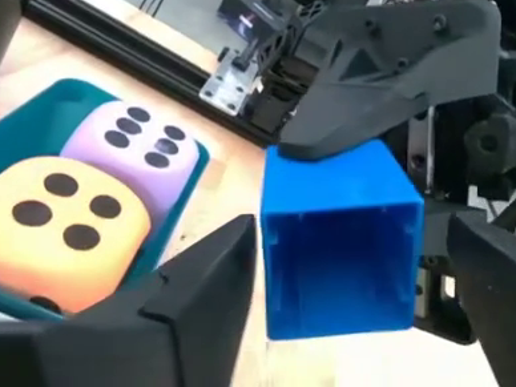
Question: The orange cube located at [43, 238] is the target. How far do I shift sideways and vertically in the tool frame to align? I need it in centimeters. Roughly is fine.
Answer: 14 cm left; 5 cm down

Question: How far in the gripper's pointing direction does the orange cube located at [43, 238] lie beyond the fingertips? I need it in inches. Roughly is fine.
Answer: approx. 3 in

